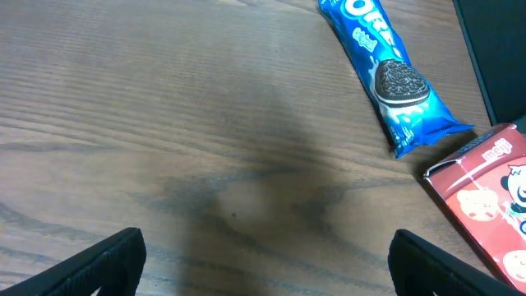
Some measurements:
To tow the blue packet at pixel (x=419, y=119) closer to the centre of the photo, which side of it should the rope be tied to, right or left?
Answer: Left
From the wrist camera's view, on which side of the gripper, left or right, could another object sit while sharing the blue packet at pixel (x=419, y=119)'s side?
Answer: Right
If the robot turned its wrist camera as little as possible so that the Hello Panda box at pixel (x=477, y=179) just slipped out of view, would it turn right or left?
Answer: Left
